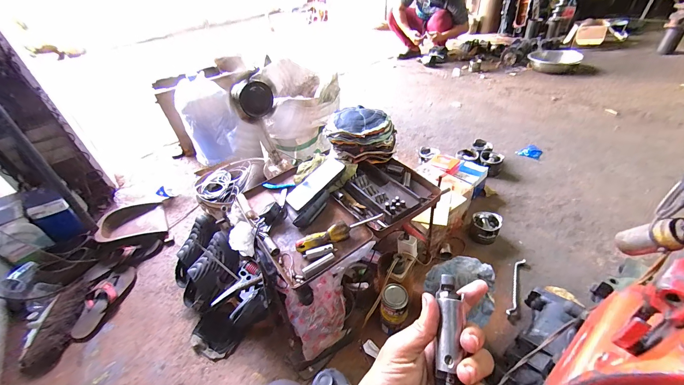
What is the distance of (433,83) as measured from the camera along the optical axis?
2197 millimetres

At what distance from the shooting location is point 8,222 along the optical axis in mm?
1163

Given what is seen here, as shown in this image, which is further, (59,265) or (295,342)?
(59,265)

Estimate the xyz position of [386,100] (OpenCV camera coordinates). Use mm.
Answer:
(308, -643, 2008)

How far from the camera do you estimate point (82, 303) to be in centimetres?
99.7

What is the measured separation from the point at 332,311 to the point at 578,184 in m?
1.155

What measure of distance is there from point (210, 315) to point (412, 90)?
191.0cm

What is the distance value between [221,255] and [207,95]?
907 mm

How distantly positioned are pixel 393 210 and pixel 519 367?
414 mm

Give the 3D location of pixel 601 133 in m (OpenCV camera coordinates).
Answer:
(1.334, -0.305, 1.476)

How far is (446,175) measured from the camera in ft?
3.405

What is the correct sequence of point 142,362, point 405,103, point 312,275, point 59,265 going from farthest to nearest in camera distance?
1. point 405,103
2. point 59,265
3. point 142,362
4. point 312,275

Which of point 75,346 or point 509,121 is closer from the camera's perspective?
point 75,346

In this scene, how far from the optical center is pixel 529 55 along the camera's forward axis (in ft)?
7.230

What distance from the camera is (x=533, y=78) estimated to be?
2.049 m

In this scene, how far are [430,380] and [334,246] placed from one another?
37.3 centimetres

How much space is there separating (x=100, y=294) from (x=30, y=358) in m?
0.223

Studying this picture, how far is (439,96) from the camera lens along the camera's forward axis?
202.0 cm

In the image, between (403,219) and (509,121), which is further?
(509,121)

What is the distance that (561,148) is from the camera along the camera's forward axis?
1.403 meters

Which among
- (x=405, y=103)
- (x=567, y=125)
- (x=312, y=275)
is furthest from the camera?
(x=405, y=103)

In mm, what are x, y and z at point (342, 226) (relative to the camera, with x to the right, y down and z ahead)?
(2, 73, 618)

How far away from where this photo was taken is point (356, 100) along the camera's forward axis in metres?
1.982
